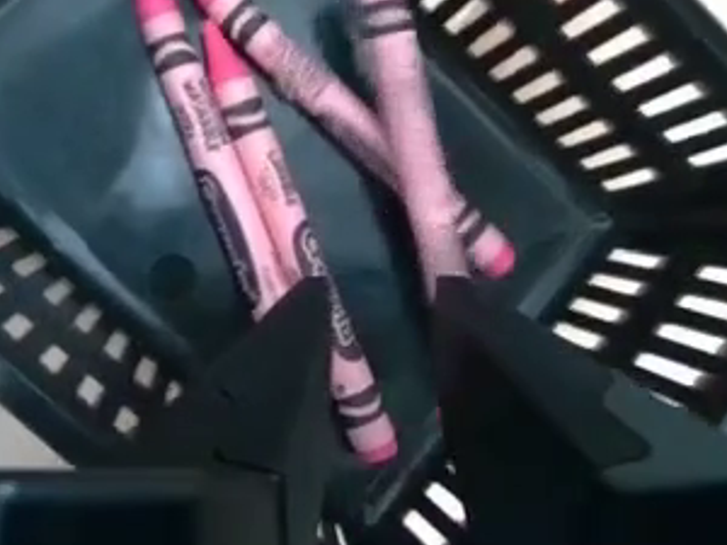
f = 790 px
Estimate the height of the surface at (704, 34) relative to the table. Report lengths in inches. ~2.1 inches
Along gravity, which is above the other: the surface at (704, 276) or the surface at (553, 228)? the surface at (704, 276)
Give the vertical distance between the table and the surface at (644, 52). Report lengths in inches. ~1.7 inches
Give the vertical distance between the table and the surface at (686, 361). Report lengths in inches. ~1.6 inches
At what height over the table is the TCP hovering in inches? ~2.1 inches
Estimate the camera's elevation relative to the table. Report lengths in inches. ~6.2 inches
